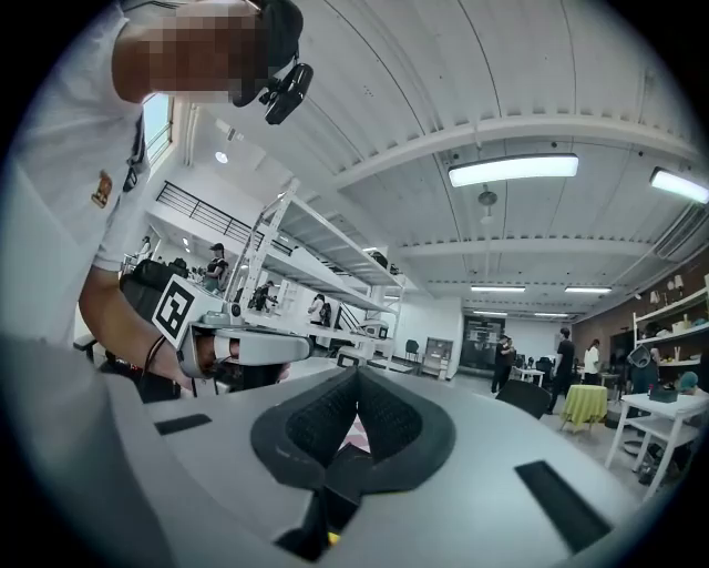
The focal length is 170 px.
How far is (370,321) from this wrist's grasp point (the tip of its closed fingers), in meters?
2.20

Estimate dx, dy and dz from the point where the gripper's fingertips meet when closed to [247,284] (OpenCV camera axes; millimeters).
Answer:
(-637, -53, 783)

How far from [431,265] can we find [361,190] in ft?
8.52

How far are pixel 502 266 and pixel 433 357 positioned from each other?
146.88 inches

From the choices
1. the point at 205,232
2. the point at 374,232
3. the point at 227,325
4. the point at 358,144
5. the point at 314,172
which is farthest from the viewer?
the point at 205,232

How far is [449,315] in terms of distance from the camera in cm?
525.5

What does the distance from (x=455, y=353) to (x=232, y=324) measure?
6.39m

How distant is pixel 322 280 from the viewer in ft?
4.63

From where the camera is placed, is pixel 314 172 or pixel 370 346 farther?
pixel 370 346

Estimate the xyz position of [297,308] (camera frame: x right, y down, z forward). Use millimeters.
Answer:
(-2133, 886, 5829)

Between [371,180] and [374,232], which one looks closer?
[371,180]

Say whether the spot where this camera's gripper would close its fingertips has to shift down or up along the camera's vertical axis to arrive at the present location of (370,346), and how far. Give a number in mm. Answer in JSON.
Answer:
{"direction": "down", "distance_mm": 991}

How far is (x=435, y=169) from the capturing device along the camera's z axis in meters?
1.59

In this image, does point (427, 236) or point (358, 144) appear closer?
point (358, 144)

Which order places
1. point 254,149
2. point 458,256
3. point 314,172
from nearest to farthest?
point 314,172, point 458,256, point 254,149

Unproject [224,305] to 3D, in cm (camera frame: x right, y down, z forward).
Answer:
(-20.8, 3.3, 22.3)

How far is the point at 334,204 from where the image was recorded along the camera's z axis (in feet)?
7.43

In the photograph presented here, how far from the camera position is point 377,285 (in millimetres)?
2867

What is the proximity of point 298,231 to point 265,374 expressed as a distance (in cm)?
162.5

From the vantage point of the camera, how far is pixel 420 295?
5995mm

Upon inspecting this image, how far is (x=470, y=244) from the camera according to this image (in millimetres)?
2589

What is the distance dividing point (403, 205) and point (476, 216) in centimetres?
110.6

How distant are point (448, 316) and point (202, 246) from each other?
992.3 cm

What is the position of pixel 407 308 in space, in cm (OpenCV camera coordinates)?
(191.6, 92.6, 613.5)

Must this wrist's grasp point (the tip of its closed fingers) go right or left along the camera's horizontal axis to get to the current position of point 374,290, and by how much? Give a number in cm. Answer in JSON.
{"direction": "right", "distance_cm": 33.5}

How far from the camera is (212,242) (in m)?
5.17

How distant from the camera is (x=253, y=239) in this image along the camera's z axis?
1.31 meters
